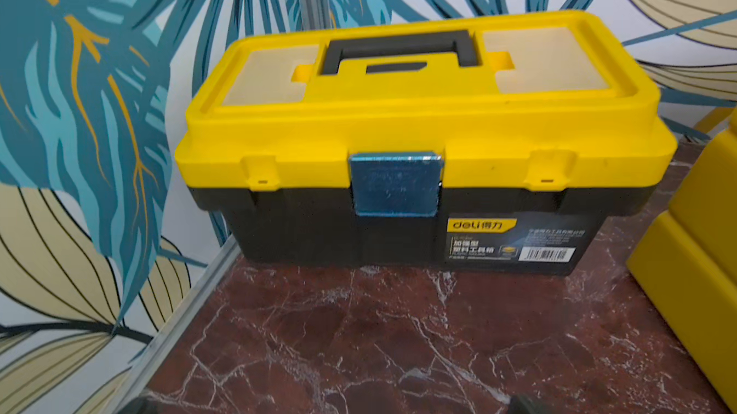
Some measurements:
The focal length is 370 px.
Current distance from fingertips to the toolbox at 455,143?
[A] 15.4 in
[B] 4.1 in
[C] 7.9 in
[C] 7.9 in
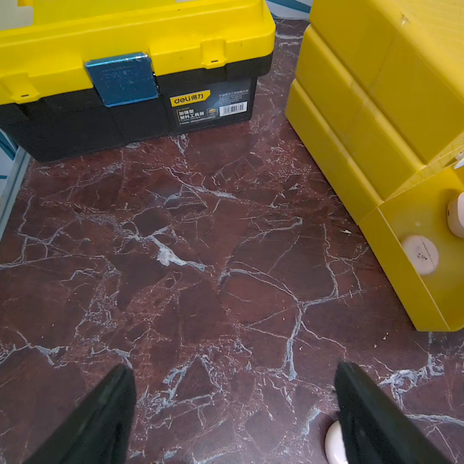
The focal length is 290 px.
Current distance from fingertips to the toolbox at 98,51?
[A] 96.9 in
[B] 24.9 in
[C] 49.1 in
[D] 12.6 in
[D] 12.6 in
